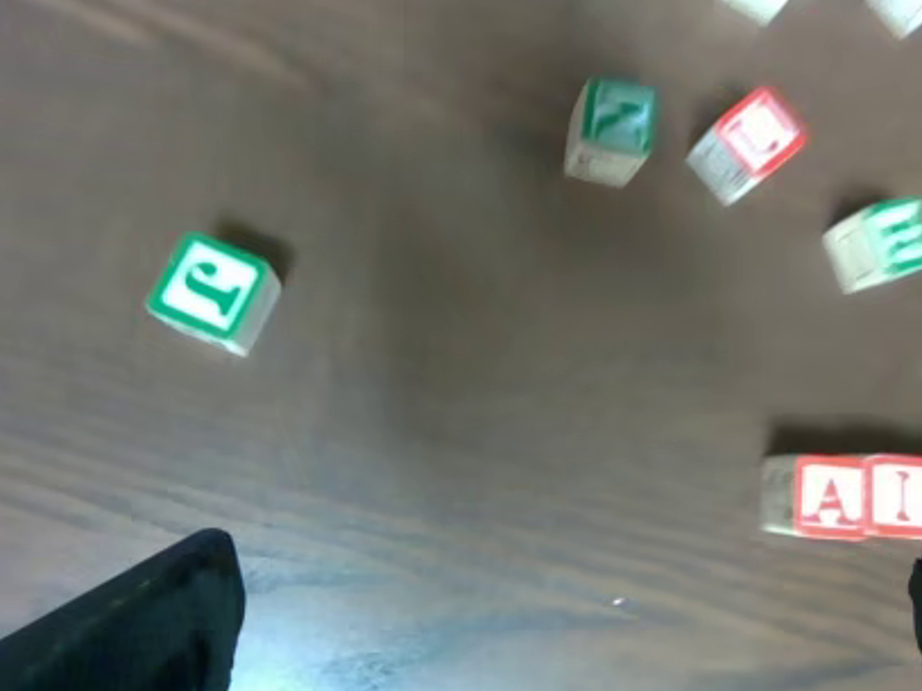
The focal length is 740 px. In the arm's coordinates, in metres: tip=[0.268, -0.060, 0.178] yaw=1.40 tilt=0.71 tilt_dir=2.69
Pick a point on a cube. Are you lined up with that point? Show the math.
Cube: pixel (216, 291)
Where the gripper would land if lowered straight down: (451, 510)
Gap right in the picture: about -0.083 m
Gap up in the picture: about 0.072 m
Picture right, in the arm's axes = (cos(yaw), sin(yaw)) = (cos(1.40), sin(1.40)) = (0.170, 0.985)
Picture up, in the arm's axes = (-sin(yaw), cos(yaw)) = (-0.985, 0.170)
Move = gap right * picture right + gap up * picture up = -0.083 * (0.170, 0.985) + 0.072 * (-0.985, 0.170) = (-0.085, -0.070) m
Target = tip + move = (0.268, -0.060) + (-0.085, -0.070) = (0.183, -0.130) m
Distance to move = sqrt((-0.085)^2 + (-0.070)^2) = 0.110 m
Lined up (within 0.02 m)? 0.110 >= 0.02, so no
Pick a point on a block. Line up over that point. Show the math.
Block: pixel (755, 139)
Where the gripper would land if lowered straight down: (451, 510)
Gap right in the picture: about 0.113 m
Gap up in the picture: about 0.148 m
Picture right, in the arm's axes = (cos(yaw), sin(yaw)) = (cos(1.40), sin(1.40)) = (0.170, 0.985)
Picture up, in the arm's axes = (-sin(yaw), cos(yaw)) = (-0.985, 0.170)
Move = gap right * picture right + gap up * picture up = 0.113 * (0.170, 0.985) + 0.148 * (-0.985, 0.170) = (-0.127, 0.136) m
Target = tip + move = (0.268, -0.060) + (-0.127, 0.136) = (0.141, 0.076) m
Distance to move = sqrt((-0.127)^2 + 0.136^2) = 0.186 m
Already lined up (within 0.02 m)? 0.186 >= 0.02, so no
